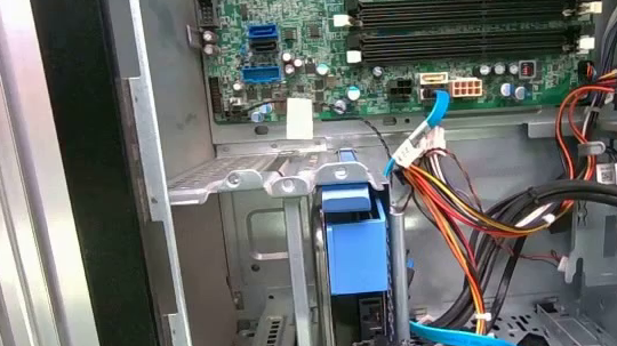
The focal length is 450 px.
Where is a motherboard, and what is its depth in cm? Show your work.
Location: (357, 17)
Edges: (199, 21), (592, 21)
Size in the image = 592 − 199 = 393 px
Actual size ≈ 24.1 cm
Distance = focal length × actual size / size in the image = 450 × 24.1 / 393 = 27.6 cm
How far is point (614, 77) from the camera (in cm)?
26.8
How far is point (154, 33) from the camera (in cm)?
20.7
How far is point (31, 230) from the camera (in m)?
0.311
